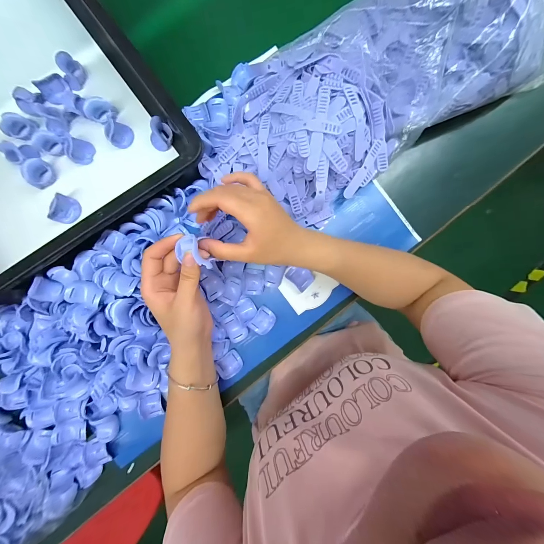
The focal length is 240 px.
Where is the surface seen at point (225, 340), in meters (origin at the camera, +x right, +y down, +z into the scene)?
(-0.068, 0.100, 0.355)

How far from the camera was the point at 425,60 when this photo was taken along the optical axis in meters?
0.33

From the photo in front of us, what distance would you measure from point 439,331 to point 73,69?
58.3cm

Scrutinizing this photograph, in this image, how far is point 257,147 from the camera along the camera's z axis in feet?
1.10

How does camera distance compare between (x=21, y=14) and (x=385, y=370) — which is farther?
(x=21, y=14)

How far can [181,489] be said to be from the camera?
0.971 ft

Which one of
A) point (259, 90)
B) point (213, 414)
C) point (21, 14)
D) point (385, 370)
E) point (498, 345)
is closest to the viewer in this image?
point (498, 345)

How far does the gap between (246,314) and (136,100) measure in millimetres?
354

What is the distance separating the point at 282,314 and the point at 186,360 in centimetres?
15.1

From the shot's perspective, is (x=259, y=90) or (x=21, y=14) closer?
(x=259, y=90)

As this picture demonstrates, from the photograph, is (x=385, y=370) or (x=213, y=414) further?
(x=213, y=414)

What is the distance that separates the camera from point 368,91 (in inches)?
12.67

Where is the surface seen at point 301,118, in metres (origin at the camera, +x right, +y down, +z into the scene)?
(0.037, -0.191, 0.304)

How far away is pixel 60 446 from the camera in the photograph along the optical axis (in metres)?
0.34

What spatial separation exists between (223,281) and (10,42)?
20.28 inches

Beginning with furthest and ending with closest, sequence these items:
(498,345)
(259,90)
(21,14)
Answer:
(21,14)
(259,90)
(498,345)

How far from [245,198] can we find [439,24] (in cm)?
35.7

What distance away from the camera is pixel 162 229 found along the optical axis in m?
0.34

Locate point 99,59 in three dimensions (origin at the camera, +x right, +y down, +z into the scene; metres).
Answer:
(-0.255, -0.314, 0.361)

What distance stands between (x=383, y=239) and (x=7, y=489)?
0.62 meters

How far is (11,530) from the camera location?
0.32 metres

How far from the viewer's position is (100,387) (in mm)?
335

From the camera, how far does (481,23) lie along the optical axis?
0.31 meters
